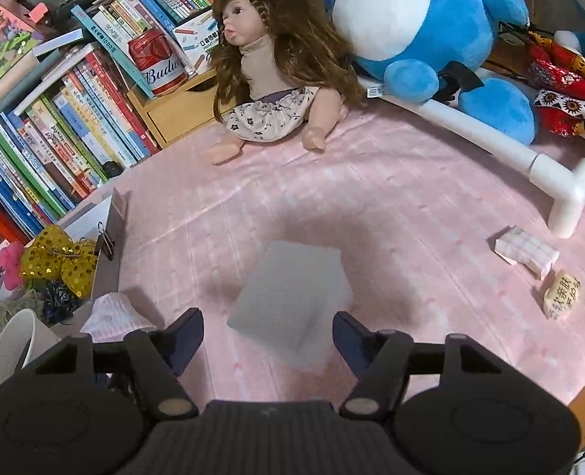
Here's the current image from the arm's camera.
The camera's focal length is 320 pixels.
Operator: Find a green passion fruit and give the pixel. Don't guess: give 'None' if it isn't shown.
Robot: None
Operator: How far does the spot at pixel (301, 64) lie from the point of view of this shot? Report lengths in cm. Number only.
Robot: 31.8
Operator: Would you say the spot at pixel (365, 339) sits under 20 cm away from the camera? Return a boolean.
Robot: True
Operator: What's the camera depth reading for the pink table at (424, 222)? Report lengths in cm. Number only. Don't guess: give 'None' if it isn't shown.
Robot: 22.6
